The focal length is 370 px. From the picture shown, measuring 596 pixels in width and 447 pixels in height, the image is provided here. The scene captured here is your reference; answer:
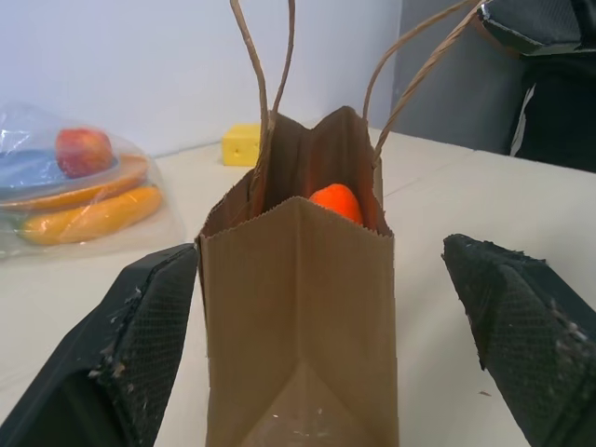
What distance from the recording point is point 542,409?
6.6 centimetres

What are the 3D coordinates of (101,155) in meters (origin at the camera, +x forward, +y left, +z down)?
(0.471, 0.257, -0.092)

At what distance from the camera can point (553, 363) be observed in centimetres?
6.3

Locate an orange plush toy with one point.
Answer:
(338,202)

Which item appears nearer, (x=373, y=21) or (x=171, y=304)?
(x=171, y=304)

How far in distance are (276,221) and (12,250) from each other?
386 mm

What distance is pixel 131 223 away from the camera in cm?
42.7

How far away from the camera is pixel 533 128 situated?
869 millimetres

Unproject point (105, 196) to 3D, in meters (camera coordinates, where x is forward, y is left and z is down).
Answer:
(0.404, 0.216, -0.032)

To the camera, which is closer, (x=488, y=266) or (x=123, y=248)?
(x=488, y=266)

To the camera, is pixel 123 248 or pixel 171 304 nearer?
pixel 171 304

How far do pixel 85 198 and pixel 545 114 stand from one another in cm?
96.2

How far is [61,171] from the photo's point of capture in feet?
1.459

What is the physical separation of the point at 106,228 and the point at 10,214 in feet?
0.307

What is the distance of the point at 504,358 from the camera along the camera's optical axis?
0.246ft

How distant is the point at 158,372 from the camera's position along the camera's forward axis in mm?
72

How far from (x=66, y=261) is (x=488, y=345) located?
41.0 centimetres

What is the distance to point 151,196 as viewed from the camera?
443 mm
